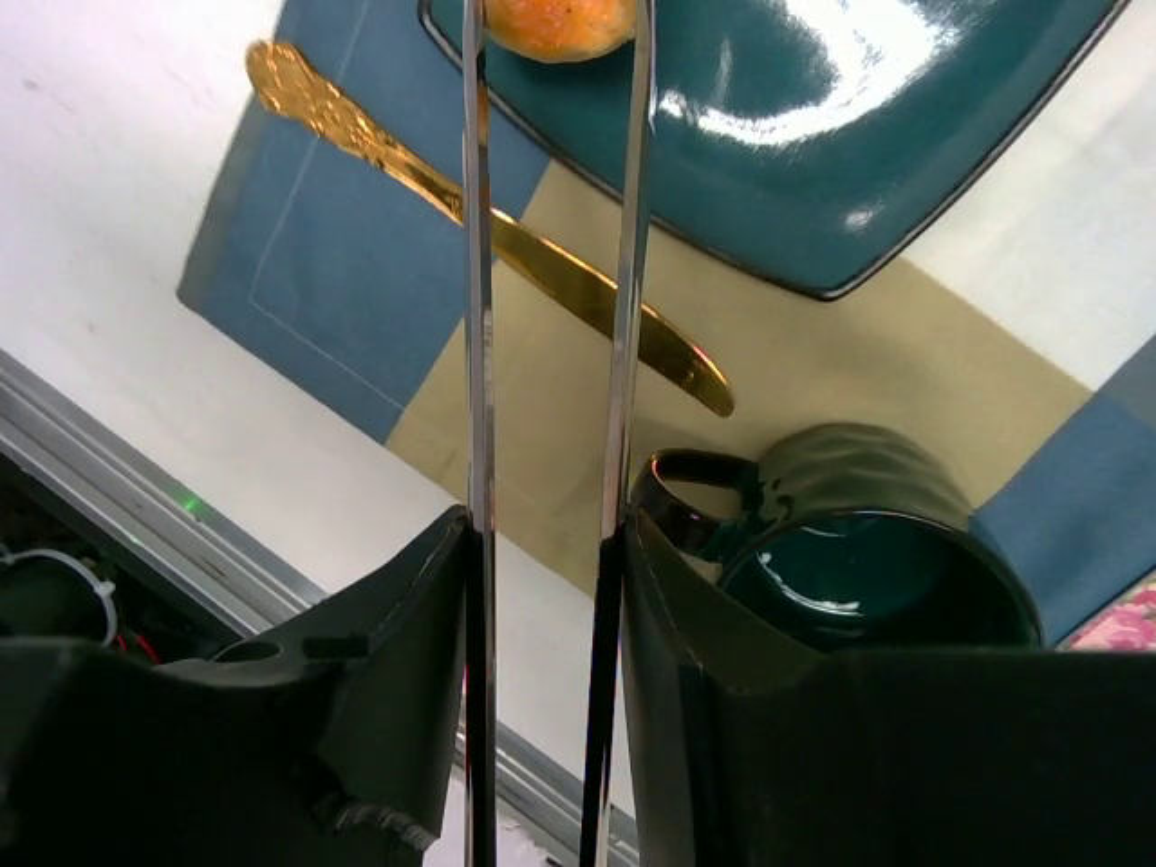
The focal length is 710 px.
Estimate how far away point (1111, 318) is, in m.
0.22
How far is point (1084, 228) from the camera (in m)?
0.21
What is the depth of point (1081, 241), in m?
0.21
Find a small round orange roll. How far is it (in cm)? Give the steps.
Pixel: (548, 31)
Edges: (490, 31), (633, 31)
Span in the image = 633 − 490 = 143 px
Real span ≈ 4.0 cm
Distance = focal length × real span ÷ span in the image = 710 × 4.0 ÷ 143 = 19.9 cm
